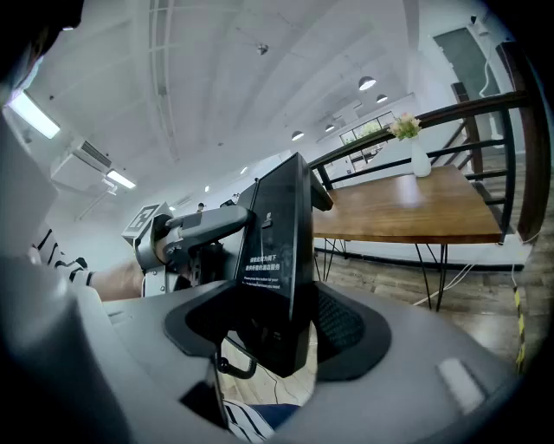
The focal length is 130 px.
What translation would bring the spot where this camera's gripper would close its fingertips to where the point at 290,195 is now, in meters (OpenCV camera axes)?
(0.019, -0.074, 0.000)

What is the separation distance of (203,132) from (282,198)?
17.491 feet

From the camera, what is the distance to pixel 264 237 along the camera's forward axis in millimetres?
105

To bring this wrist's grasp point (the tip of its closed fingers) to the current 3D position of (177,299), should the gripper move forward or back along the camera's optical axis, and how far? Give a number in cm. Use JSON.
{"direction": "back", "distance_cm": 5.4}

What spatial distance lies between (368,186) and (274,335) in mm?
1126

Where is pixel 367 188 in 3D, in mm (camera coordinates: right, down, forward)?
(675, -235, 843)

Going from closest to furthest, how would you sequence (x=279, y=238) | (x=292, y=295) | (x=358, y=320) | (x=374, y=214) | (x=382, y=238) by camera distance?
(x=358, y=320)
(x=292, y=295)
(x=279, y=238)
(x=382, y=238)
(x=374, y=214)

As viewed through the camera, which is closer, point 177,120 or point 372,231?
point 372,231

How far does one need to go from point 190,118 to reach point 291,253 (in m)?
4.899

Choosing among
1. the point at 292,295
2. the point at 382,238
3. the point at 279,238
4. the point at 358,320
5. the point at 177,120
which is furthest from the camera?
the point at 177,120

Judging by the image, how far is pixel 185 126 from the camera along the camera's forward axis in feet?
9.956

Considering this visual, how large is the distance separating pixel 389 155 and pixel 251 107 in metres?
4.532

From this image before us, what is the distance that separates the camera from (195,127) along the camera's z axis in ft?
10.882

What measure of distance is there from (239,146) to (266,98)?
83.27 inches

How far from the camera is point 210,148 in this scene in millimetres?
4343

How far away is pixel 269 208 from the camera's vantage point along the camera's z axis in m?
0.113

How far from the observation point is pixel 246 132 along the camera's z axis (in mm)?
4498

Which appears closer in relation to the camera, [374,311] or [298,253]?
[374,311]

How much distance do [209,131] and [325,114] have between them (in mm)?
5039

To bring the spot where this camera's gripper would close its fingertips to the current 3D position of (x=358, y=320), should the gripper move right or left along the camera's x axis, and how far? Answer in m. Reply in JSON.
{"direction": "right", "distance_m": 0.045}

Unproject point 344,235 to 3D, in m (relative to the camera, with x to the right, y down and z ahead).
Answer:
(0.317, 0.070, 0.570)

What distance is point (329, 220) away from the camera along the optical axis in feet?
2.504

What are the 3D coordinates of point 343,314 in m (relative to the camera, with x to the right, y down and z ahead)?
(0.035, 0.049, 0.055)

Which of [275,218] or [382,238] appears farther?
[382,238]

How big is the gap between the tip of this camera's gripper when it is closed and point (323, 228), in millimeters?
672

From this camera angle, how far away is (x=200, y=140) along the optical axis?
12.791 ft

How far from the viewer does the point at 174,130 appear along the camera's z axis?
284.1cm
